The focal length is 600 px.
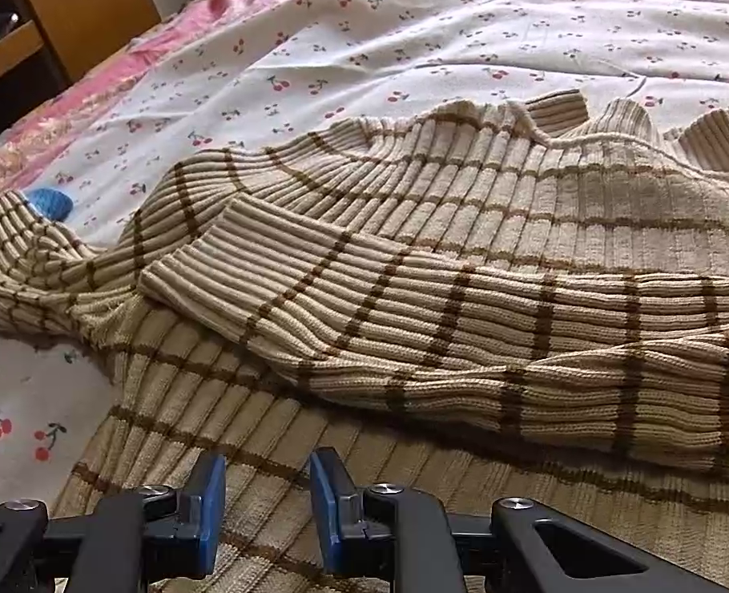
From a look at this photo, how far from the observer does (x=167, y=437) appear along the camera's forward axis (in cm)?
19.0

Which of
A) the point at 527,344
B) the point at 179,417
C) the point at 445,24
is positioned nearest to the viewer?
the point at 527,344

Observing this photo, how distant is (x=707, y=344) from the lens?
14.3 cm

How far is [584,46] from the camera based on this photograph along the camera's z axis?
378 mm

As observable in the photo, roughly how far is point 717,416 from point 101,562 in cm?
14.5

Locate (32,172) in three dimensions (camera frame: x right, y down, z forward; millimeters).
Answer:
(-306, -120, 490)

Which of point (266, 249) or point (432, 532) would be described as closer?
point (432, 532)

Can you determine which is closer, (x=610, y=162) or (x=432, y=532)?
(x=432, y=532)

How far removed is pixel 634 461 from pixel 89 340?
0.658 ft

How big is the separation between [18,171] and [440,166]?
0.448 metres

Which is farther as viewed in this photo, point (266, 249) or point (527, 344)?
point (266, 249)

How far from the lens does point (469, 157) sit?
0.271 metres

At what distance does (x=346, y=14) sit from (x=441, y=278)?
0.386 meters

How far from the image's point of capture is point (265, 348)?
0.189 m

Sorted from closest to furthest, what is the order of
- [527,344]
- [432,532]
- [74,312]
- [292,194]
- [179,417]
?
[432,532], [527,344], [179,417], [74,312], [292,194]

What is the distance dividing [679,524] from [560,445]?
0.040 meters

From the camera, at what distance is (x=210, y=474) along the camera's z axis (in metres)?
0.109

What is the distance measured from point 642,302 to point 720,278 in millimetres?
31

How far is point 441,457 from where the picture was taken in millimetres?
161

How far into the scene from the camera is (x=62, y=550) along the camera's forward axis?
0.245 ft

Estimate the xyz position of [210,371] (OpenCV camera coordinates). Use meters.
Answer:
(-0.053, 0.026, 0.202)

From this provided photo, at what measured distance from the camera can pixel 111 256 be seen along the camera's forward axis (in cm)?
25.4

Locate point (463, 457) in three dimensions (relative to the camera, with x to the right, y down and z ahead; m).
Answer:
(0.028, 0.044, 0.159)
